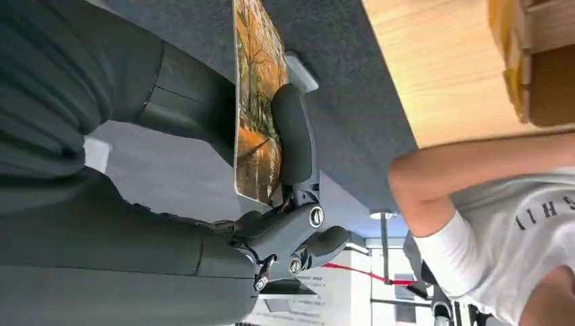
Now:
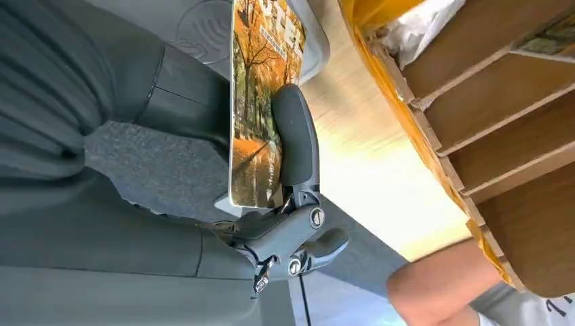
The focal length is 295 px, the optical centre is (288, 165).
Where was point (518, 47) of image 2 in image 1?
out of view
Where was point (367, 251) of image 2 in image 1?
[367, 161]
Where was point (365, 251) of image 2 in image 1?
[365, 161]
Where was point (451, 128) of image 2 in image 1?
out of view
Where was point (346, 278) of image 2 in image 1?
[340, 180]
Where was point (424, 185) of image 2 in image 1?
[467, 58]
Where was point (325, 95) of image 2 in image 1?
out of view
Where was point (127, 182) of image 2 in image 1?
[159, 26]
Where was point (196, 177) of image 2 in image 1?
[228, 40]
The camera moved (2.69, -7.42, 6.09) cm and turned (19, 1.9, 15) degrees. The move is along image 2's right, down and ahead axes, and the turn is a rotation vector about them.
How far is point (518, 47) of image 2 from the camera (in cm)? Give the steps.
Match in image 1: out of view, so can't triangulate
Depth ≈ 10.2 cm
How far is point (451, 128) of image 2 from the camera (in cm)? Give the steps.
Match in image 1: out of view, so can't triangulate
Depth ≈ 12.7 cm
